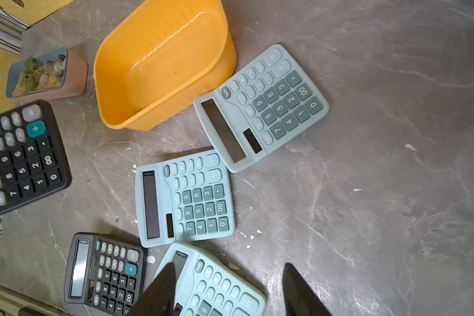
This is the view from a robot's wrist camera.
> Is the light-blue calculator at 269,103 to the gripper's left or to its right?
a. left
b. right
b
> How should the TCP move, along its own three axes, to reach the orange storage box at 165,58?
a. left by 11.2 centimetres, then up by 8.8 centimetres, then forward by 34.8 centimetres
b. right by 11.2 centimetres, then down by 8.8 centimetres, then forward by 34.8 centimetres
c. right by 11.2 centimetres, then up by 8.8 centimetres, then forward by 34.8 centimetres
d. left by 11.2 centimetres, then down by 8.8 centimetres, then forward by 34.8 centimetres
a
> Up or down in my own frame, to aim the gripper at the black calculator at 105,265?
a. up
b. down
b
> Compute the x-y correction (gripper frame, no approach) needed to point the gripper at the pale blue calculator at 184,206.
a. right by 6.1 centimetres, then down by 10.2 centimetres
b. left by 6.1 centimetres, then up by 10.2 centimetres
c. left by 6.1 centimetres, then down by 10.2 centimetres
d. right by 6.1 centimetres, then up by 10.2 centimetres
c
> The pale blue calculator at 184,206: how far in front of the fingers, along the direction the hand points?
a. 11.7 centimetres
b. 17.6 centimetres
b
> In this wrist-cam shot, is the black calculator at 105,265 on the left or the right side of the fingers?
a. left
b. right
a
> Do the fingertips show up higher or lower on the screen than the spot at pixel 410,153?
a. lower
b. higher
a
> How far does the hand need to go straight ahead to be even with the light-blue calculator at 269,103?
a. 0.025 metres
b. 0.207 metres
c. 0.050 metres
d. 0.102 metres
b
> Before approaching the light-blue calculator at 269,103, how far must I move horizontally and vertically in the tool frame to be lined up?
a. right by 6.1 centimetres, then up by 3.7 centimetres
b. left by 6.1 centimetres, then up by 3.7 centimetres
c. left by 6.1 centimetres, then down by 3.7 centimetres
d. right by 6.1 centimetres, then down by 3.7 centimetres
a
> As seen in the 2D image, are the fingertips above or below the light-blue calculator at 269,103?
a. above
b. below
b
